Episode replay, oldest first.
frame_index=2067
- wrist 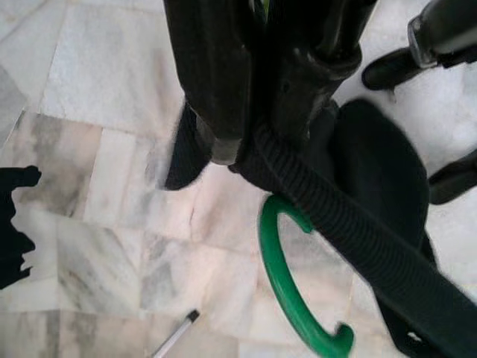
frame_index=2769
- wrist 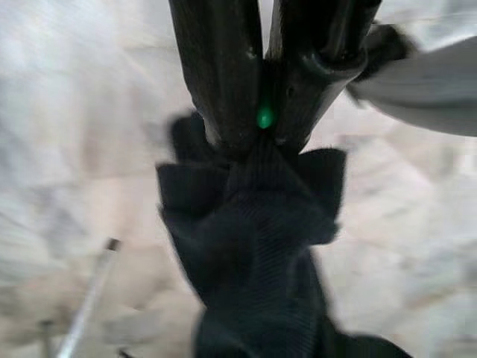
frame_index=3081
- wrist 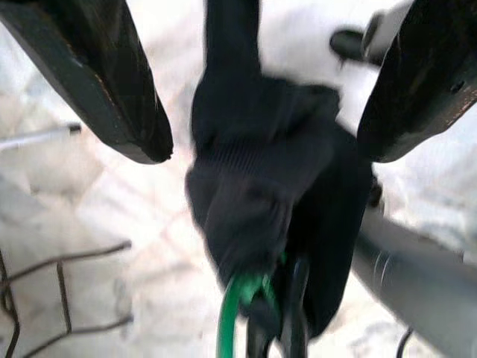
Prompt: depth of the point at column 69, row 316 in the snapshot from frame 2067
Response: That's 37.5 inches.

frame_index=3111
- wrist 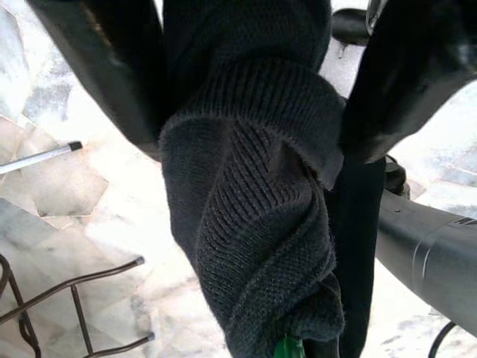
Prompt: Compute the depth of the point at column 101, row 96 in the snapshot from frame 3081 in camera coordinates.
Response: Its depth is about 2.4 inches.

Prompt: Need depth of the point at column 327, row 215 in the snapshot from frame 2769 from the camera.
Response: I'd estimate 3.3 inches.

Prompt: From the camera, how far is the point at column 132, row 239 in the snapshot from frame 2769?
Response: 34.2 inches, roughly.

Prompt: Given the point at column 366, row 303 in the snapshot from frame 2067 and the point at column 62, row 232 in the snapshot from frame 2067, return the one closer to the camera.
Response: I'd say the point at column 366, row 303 in the snapshot from frame 2067.

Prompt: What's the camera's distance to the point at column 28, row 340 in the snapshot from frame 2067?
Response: It's 39.8 inches away.

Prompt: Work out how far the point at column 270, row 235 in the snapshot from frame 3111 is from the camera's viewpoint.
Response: Close to 3.0 inches.

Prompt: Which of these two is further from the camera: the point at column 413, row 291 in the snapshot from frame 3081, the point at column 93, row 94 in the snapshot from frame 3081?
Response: Probably the point at column 413, row 291 in the snapshot from frame 3081.

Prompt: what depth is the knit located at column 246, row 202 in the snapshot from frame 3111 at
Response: Approximately 2.8 inches.

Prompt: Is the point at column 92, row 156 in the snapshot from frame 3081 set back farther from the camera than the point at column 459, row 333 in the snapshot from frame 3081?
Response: yep

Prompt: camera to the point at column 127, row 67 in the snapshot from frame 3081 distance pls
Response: Close to 2.5 inches.

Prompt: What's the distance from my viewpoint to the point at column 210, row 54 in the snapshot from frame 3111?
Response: About 2.8 inches from the camera.

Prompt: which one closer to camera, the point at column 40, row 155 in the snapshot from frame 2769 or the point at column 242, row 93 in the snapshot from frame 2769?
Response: Looks like the point at column 242, row 93 in the snapshot from frame 2769.

